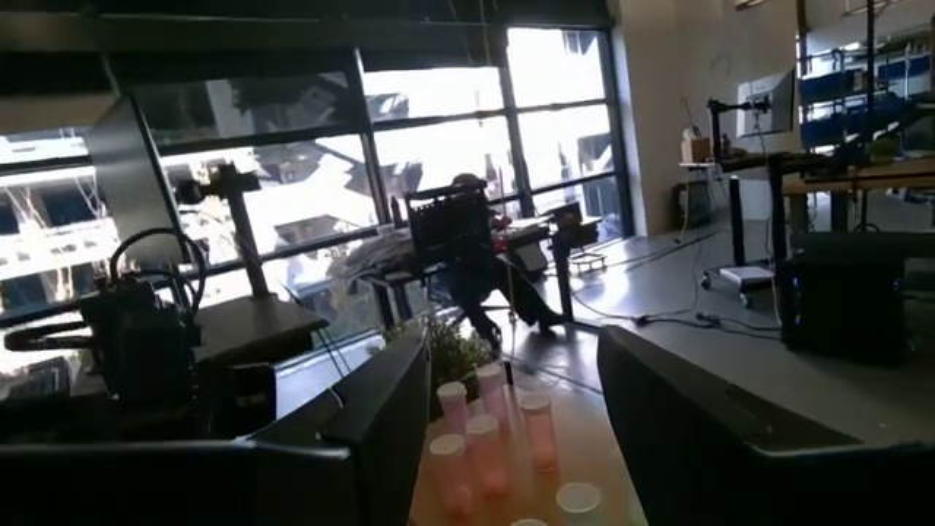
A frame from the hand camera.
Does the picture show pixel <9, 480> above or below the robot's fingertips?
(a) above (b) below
b
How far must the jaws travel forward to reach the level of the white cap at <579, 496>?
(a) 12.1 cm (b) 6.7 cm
a
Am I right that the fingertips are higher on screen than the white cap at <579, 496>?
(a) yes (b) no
a
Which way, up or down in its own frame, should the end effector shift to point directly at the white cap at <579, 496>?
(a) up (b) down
b
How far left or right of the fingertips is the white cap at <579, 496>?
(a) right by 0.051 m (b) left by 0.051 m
a
